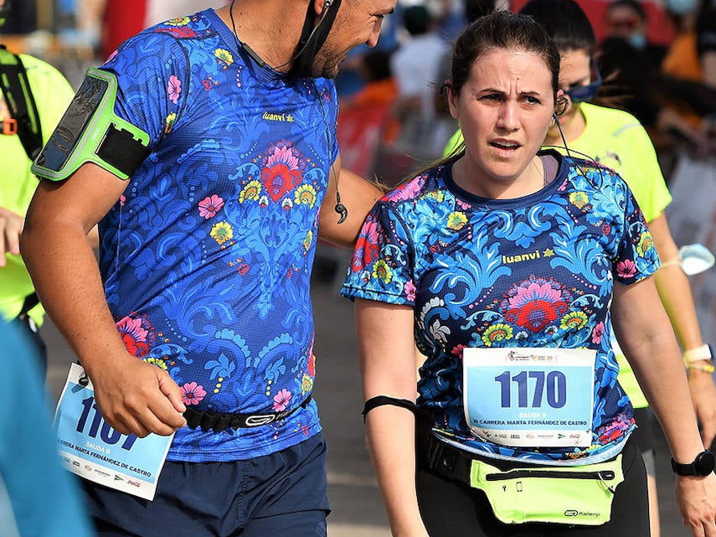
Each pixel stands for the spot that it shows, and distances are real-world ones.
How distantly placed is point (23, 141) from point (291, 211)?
3.02 meters

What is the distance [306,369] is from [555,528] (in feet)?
2.09

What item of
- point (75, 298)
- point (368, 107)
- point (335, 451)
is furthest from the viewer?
point (368, 107)

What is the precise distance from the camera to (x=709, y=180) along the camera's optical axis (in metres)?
17.5

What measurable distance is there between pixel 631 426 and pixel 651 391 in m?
0.15

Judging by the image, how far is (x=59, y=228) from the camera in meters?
6.32

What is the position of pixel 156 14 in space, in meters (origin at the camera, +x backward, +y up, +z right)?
(-22.51, 1.76, -1.40)

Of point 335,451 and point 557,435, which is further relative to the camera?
point 335,451

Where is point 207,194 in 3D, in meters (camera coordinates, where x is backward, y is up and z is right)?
(-6.62, 0.15, -0.31)

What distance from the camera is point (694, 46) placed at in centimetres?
2048

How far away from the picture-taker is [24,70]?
9886 mm

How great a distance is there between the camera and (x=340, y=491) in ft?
50.1

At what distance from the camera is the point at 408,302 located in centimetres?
687

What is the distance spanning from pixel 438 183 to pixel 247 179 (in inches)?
22.2

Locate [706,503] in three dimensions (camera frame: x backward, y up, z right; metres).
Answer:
(-7.39, -0.53, 0.79)

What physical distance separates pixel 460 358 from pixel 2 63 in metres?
3.28

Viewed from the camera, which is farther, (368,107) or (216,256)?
(368,107)

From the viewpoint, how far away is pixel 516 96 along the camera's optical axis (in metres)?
7.02

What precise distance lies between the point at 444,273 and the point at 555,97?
0.78 metres

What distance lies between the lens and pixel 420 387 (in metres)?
7.17

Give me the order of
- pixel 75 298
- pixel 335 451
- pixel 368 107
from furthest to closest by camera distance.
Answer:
pixel 368 107 > pixel 335 451 > pixel 75 298

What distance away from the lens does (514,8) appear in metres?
19.5
